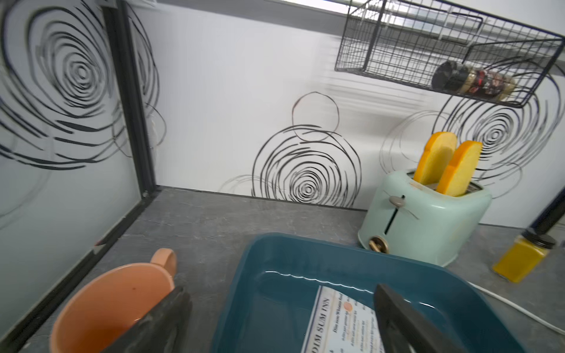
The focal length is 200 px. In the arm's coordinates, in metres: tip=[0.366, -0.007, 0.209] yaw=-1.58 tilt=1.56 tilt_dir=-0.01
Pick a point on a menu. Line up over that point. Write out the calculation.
Menu: at (339, 321)
Where the gripper would land: below the picture
Gap right in the picture: about 0.120 m
Gap up in the picture: about 0.101 m
Picture right, in the arm's axes = (cos(yaw), sin(yaw)) = (cos(-1.58), sin(-1.58)) = (-0.009, -1.000)
Picture up, in the arm's axes = (-sin(yaw), cos(yaw)) = (1.000, -0.009)
Move = gap right * picture right + gap up * picture up = 0.120 * (-0.009, -1.000) + 0.101 * (1.000, -0.009) = (0.100, -0.121) m
New position = tip + move = (0.366, -0.007) + (0.100, -0.121) = (0.466, -0.128) m
Length of the move = sqrt(0.100^2 + (-0.121)^2) = 0.157 m
Lined up before moving (within 0.02 m)? 0.157 >= 0.02, so no
